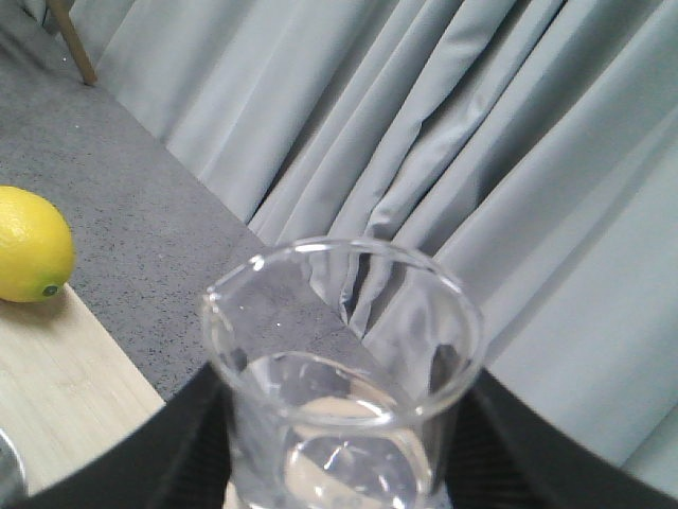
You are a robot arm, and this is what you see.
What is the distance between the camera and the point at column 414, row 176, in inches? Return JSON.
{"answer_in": 23.2}
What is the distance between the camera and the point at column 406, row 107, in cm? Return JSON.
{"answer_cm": 59.7}
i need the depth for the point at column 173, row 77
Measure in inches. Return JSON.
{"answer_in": 30.5}
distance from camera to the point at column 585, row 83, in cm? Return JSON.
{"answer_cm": 54.3}
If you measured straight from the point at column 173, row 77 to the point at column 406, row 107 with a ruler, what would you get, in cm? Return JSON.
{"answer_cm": 38.1}
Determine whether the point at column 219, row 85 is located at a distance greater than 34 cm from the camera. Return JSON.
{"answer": true}
